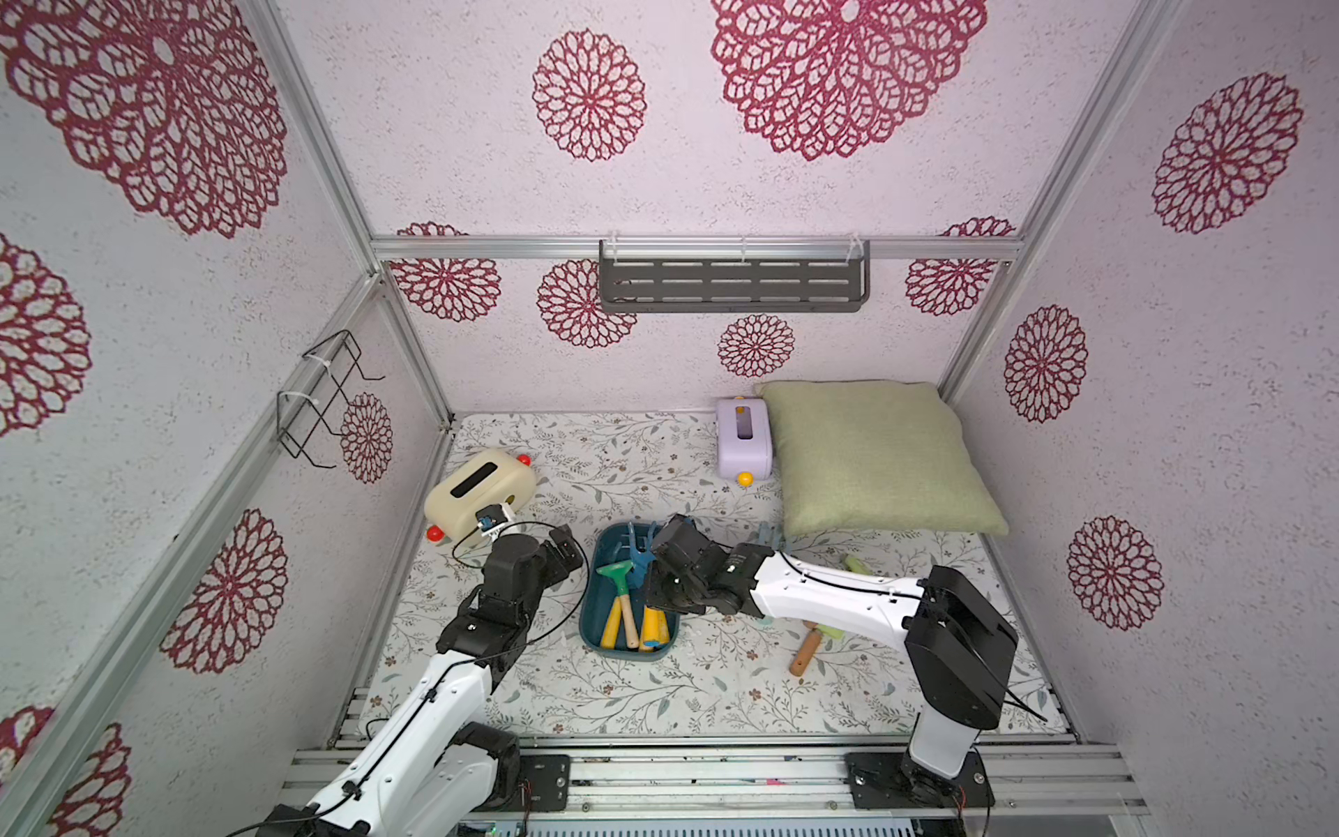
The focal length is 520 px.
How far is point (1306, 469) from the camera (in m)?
0.553
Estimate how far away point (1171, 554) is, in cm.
70.2
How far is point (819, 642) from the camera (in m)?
0.886
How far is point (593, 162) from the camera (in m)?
0.854
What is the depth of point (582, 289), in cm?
104.0
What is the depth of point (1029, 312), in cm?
97.9
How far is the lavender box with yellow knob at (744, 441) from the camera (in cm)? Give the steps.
Actual span: about 11.9 cm
Endpoints: (715, 441), (773, 441)
Apparent span = 773 - 715 = 58 px
Distance = focal length * actual span / apparent span = 520 * 11.9 / 58 = 106.7 cm
